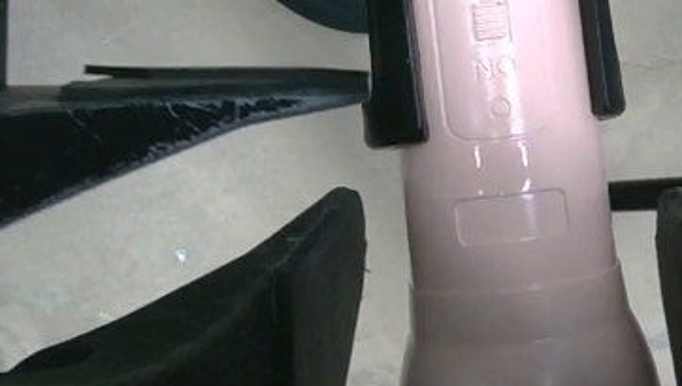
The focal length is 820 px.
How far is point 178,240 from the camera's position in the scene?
373mm

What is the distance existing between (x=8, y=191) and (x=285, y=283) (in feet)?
0.18

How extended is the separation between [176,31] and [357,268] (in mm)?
217

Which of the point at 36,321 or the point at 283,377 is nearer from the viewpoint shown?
the point at 283,377

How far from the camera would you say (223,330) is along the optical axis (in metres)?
0.09

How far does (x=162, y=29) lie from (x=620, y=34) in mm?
190

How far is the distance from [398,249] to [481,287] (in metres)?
0.26

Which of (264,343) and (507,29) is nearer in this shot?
(264,343)

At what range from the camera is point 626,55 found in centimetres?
34.7

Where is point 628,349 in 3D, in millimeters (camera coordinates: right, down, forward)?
(45, 25, 124)

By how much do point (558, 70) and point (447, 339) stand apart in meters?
0.04

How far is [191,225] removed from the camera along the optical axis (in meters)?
0.37

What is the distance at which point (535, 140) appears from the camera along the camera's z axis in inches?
4.79

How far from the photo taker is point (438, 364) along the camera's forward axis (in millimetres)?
128

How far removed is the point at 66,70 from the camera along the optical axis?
341 millimetres

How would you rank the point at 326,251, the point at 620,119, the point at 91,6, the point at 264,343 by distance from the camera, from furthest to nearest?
the point at 620,119
the point at 91,6
the point at 326,251
the point at 264,343

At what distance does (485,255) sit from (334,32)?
0.23 meters

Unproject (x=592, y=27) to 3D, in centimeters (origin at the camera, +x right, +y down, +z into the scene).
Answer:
(4.0, -2.6, 12.5)

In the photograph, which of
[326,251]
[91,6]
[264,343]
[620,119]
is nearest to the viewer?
[264,343]

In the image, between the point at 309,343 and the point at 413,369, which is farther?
the point at 413,369

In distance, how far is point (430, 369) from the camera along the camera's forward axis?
12.9 cm

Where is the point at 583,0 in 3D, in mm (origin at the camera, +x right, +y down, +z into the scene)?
(39, -31, 125)

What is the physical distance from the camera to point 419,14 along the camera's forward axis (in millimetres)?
125
